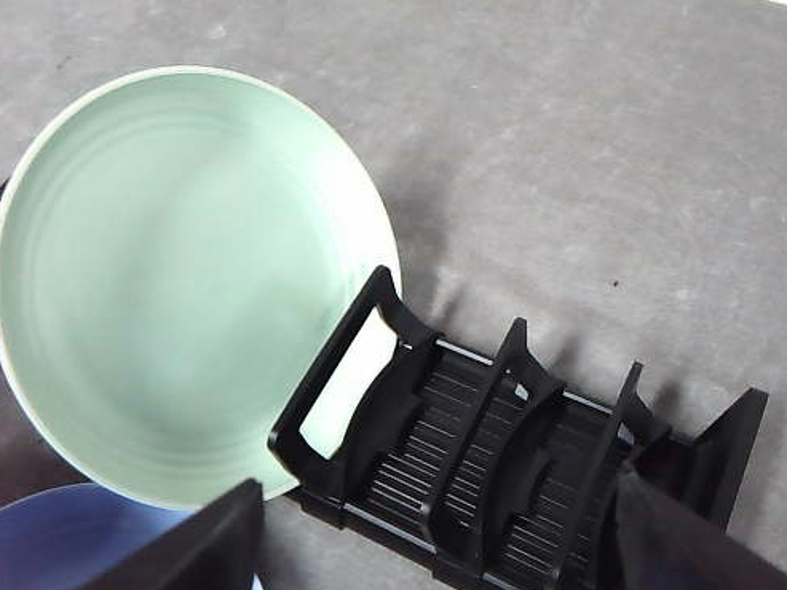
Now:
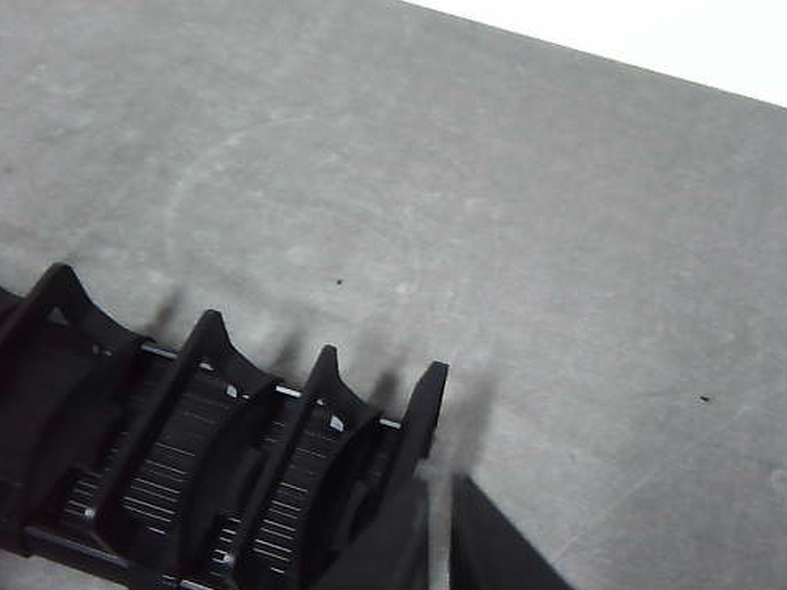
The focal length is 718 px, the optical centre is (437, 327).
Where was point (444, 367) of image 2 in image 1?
[763, 395]
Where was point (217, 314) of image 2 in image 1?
[523, 323]
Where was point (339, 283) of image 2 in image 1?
[615, 284]
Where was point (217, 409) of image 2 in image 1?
[510, 409]
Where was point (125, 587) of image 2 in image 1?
[428, 570]
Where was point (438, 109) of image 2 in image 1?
[718, 97]
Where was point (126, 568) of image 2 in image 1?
[434, 554]
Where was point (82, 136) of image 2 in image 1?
[369, 130]
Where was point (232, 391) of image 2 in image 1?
[521, 392]
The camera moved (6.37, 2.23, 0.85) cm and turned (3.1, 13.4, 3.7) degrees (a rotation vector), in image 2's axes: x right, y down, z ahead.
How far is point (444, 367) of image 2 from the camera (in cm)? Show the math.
In image 1: (763, 395)
Lens distortion: small
Without the rotation = (763, 395) rotated by (-3.1, -13.4, -3.7) degrees = (583, 414)
Parallax in x = 583 - 444 = 139 px
Pixels from centre = 583 - 437 = 146 px
Depth = (focal length * move right - pixels from centre * move ahead) / parallax = (718 * 6.37 - 146 * 0.85) / 139 = (4573.66 - 124.1) / 139 = 4449.56 / 139 = 32.0 cm
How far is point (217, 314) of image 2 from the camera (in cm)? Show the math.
In image 1: (523, 323)
Lens distortion: small
Without the rotation = (523, 323) rotated by (-3.1, -13.4, -3.7) degrees = (355, 362)
Parallax in x = 355 - 217 = 138 px
Pixels from centre = 355 - 437 = -82 px
Depth = (focal length * move right - pixels from centre * move ahead) / parallax = (718 * 6.37 - (-82) * 0.85) / 138 = (4573.66 - (-69.7)) / 138 = 4643.36 / 138 = 33.6 cm
